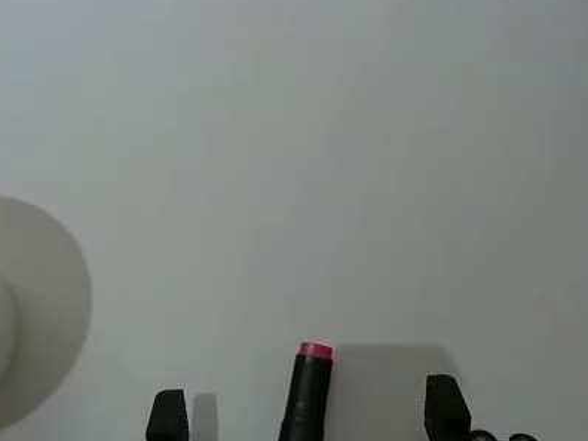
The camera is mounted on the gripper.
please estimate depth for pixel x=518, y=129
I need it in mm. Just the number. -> 276
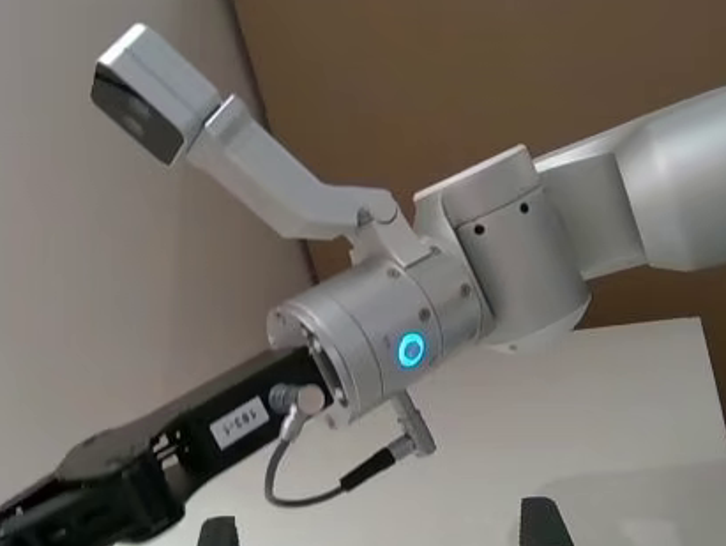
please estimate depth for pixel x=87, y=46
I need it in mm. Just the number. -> 665
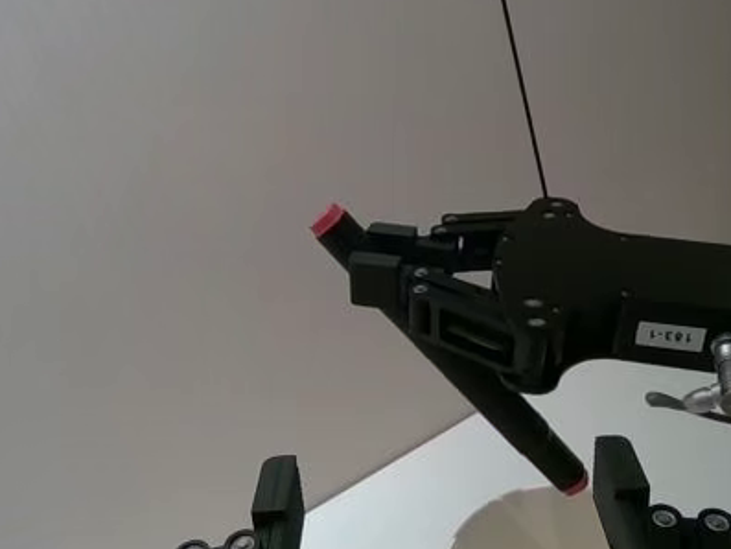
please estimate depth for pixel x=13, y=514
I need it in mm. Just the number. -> 461
